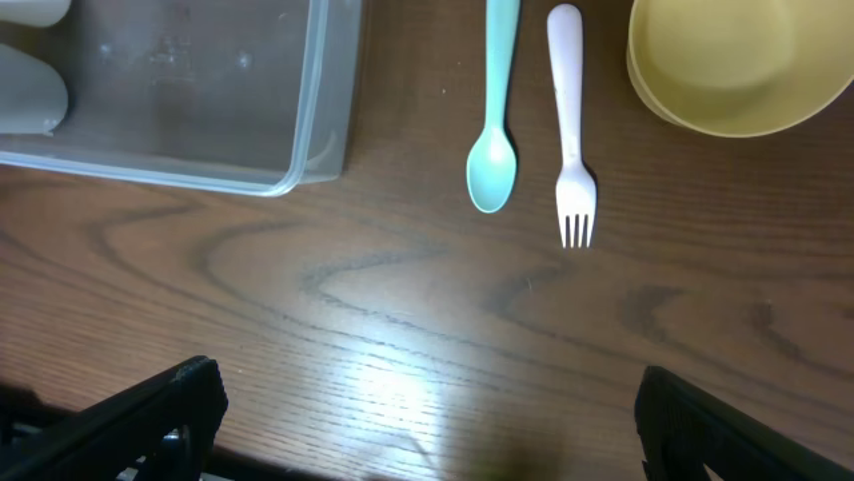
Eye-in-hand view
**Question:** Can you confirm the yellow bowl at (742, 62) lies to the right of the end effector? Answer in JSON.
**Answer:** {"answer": true}

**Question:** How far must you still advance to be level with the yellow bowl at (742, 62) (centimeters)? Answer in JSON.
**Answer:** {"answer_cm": 22.0}

